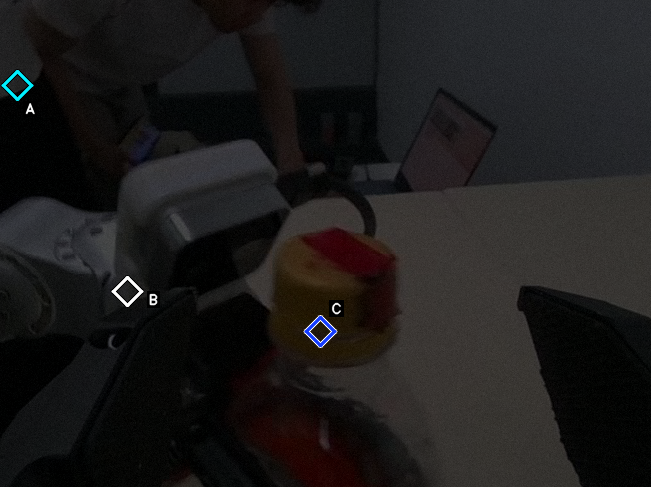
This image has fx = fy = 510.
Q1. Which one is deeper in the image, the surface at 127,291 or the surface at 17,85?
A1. the surface at 17,85

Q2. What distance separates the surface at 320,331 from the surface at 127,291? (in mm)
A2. 88 mm

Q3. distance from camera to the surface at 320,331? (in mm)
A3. 115 mm

